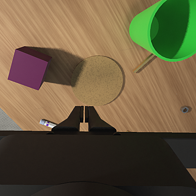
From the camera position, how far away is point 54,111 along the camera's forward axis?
32.2 centimetres

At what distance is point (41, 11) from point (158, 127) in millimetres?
318

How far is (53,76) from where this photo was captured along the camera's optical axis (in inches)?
11.64

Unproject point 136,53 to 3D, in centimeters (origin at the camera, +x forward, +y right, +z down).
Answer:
(29.9, 6.8, -8.0)

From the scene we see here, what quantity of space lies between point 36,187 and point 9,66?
0.276 metres

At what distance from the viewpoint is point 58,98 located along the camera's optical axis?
0.313m

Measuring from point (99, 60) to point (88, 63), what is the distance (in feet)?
0.065

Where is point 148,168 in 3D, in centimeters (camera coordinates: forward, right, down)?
(6.3, 1.8, 2.6)

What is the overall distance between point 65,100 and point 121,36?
0.154 metres

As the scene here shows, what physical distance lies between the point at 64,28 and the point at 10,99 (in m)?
0.163

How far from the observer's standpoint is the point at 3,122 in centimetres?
112.9

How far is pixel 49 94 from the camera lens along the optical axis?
1.010ft

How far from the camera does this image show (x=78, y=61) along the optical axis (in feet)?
0.955

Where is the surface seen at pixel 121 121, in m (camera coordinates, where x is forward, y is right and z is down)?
(0.351, 0.048, 0.050)

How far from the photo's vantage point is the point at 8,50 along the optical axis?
0.881 feet

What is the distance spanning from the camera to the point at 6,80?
0.287 m

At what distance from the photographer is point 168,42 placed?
0.824 feet
